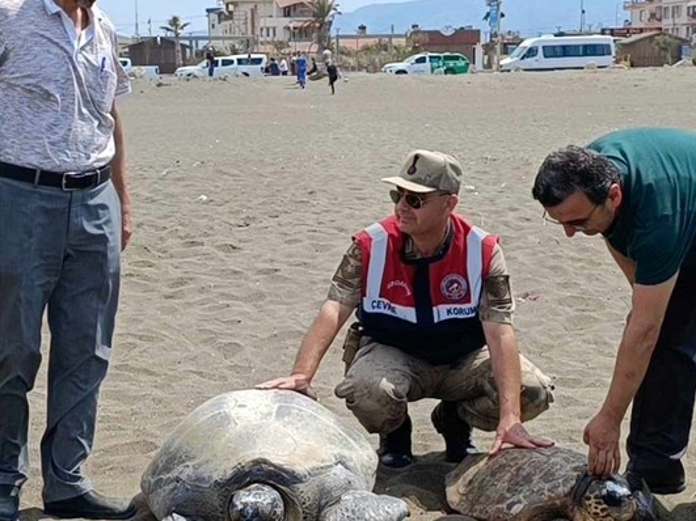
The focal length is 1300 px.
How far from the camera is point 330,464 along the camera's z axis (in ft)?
13.5

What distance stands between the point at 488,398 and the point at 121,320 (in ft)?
9.61

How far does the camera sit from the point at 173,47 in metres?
64.5

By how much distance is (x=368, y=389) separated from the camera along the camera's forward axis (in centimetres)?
456

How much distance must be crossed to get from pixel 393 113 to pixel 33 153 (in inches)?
799

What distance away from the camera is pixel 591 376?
619 cm

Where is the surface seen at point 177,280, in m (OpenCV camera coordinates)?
(-1.05, 0.13, 7.98)

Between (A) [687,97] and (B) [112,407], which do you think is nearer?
(B) [112,407]

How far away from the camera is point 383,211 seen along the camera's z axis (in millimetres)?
10256

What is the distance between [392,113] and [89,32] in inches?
791

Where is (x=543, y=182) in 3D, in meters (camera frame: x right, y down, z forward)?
(0.57, -0.23, 3.87)

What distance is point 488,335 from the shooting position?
14.7 ft

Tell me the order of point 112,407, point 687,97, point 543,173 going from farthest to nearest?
point 687,97, point 112,407, point 543,173

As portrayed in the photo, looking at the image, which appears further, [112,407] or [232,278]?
[232,278]

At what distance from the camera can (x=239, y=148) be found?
15944 mm

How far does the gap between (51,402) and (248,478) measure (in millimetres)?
795

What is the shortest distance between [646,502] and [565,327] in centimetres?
283

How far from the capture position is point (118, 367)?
6236mm

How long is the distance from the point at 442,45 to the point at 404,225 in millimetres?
73447

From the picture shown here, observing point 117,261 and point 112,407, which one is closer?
point 117,261

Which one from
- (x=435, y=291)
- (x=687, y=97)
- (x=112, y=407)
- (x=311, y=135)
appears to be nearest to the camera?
(x=435, y=291)

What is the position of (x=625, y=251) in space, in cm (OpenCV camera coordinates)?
(87, -3, 415)

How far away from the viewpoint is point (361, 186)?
11616 mm
